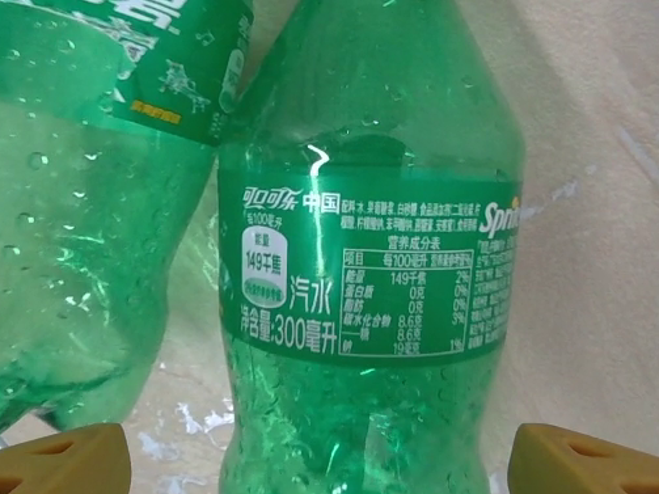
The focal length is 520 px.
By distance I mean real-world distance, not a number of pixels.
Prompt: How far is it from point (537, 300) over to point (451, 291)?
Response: 2.6 in

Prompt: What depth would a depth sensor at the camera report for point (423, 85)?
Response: 3.6 in

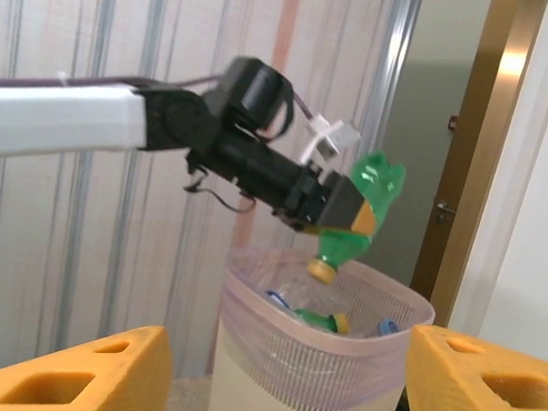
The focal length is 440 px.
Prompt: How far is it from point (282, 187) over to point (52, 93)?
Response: 8.8 in

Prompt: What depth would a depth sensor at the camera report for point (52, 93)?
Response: 13.9 in

